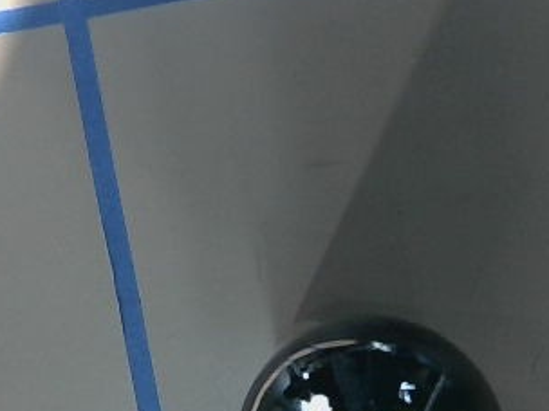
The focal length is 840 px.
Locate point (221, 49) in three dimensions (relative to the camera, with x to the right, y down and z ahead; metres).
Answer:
(-0.023, -0.068, 0.374)

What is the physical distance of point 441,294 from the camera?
36.4 cm

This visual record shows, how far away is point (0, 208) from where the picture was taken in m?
0.374

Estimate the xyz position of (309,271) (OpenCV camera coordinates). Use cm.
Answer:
(1.6, 2.9, 36.7)

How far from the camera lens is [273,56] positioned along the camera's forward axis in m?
0.373

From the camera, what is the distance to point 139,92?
37.5cm

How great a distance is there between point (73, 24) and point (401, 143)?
0.500 ft

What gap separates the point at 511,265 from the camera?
363 mm

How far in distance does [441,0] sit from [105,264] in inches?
7.34

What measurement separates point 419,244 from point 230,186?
0.286ft

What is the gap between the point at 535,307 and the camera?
361mm

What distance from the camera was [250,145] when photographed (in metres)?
0.371

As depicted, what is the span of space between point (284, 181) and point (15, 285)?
12.8cm

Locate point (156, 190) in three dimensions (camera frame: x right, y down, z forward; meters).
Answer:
(-0.052, -0.006, 0.372)

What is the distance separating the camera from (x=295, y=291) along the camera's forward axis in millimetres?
367

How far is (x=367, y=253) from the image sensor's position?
0.366m

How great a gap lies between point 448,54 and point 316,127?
0.214ft

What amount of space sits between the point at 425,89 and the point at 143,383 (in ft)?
0.588
